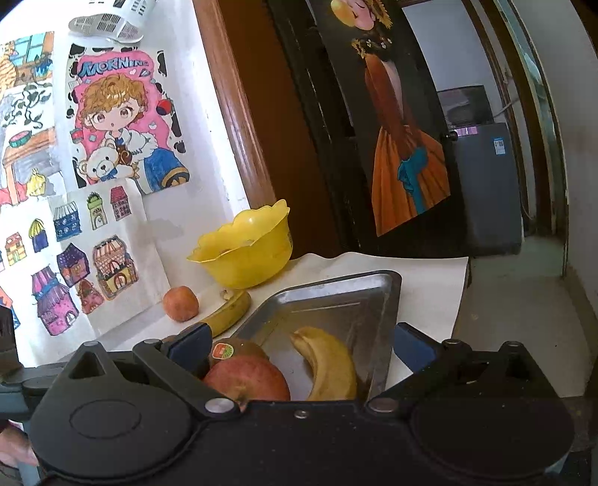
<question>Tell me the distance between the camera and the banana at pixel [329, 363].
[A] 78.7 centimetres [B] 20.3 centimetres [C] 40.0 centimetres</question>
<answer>B</answer>
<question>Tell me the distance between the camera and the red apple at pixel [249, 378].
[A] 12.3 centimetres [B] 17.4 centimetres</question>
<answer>B</answer>
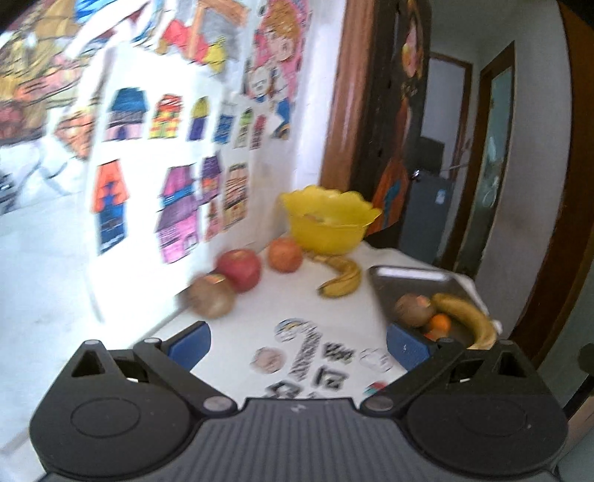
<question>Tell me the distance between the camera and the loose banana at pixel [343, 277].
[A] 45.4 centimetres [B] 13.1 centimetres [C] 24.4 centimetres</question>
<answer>A</answer>
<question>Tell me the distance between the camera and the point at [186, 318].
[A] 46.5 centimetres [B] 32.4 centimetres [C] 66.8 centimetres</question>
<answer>B</answer>
